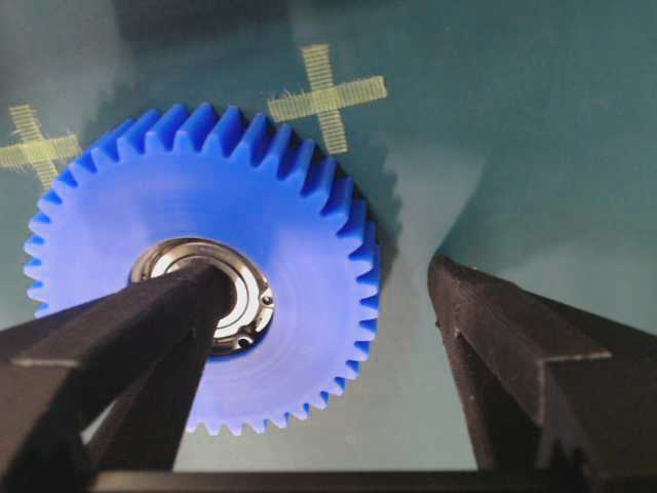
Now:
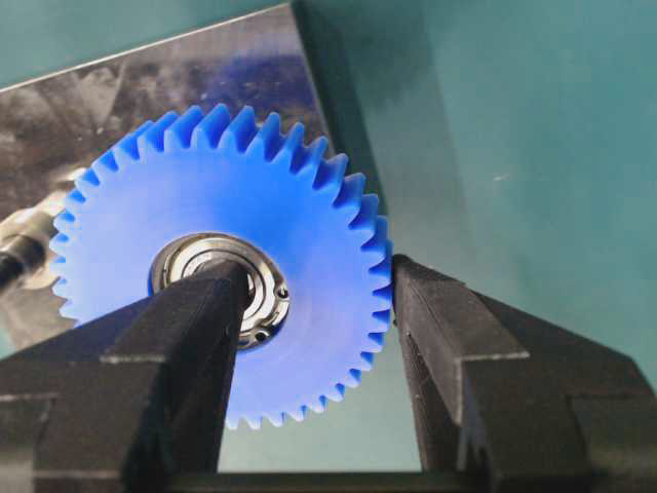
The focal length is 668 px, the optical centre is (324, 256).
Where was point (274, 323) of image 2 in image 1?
moved
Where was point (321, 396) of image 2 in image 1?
moved
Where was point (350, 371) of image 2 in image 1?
moved
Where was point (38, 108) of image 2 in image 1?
out of view
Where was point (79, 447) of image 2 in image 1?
on the gripper
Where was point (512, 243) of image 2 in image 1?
out of view
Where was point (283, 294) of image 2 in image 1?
moved
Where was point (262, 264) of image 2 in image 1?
moved
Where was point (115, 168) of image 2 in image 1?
moved
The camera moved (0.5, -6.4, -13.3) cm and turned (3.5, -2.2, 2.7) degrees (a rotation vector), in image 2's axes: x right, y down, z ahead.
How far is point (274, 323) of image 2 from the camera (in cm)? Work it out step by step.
Match in image 1: it moved, so can't triangulate
Estimated depth ≈ 16.4 cm
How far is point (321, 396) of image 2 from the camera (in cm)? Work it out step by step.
Match in image 1: it moved, so can't triangulate
Estimated depth ≈ 17.3 cm
